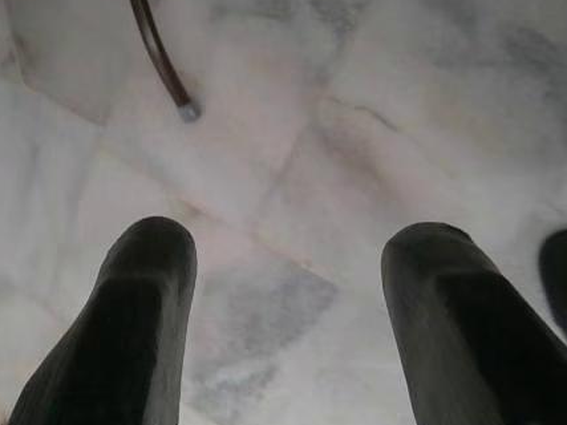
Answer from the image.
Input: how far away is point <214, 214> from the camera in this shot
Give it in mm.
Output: About 697 millimeters.
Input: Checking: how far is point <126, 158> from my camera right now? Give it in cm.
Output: Roughly 73.9 centimeters.
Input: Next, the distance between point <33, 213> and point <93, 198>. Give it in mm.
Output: Roughly 112 millimeters in a straight line.
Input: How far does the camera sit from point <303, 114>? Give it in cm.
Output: The depth is 66.6 centimeters.
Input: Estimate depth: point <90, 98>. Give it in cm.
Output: 76.3 centimeters.
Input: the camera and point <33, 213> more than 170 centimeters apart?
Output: nope
